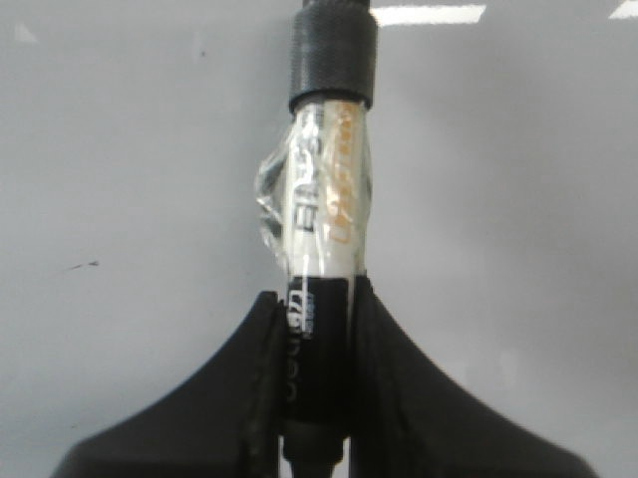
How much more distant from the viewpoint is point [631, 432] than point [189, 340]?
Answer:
about 29mm
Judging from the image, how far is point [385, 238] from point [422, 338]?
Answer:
about 43mm
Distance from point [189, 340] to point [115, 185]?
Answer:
about 60mm
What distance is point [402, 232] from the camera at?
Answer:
about 169mm
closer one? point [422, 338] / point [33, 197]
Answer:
point [33, 197]
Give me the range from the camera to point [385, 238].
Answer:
about 170mm
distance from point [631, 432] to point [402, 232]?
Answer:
about 136mm
